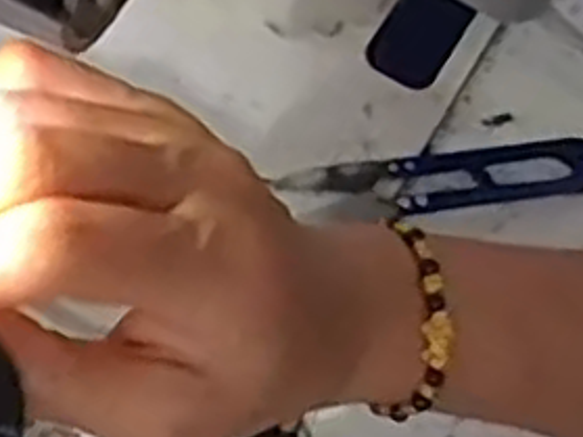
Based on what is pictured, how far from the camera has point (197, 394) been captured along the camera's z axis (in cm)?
27.1

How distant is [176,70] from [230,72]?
0.020 m

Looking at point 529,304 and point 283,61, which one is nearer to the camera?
point 529,304

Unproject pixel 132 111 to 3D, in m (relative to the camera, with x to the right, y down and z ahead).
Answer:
(-0.033, -0.022, 0.276)

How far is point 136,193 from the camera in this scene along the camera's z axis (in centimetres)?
24.9

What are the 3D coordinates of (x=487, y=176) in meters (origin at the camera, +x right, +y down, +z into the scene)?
(0.070, -0.015, 0.469)

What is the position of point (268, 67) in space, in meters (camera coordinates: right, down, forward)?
(-0.008, -0.055, 0.485)

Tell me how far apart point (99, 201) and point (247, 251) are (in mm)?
32

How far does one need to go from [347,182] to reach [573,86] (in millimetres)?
96

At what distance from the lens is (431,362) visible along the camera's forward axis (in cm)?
32.5

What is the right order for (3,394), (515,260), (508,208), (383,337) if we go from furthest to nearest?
(508,208), (515,260), (383,337), (3,394)

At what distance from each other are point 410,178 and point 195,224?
22.8 centimetres

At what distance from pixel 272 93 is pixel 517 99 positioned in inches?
3.56

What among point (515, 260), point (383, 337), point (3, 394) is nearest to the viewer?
point (3, 394)

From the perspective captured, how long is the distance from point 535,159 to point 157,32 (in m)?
0.144

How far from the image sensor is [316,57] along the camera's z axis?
19.20 inches

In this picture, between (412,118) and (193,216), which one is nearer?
(193,216)

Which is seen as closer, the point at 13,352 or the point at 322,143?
the point at 13,352

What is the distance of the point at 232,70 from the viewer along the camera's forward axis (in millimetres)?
482

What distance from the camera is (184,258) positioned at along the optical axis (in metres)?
0.245

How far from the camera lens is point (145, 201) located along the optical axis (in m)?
0.250

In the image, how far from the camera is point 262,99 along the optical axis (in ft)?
1.570

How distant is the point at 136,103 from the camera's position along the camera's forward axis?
28.0 cm
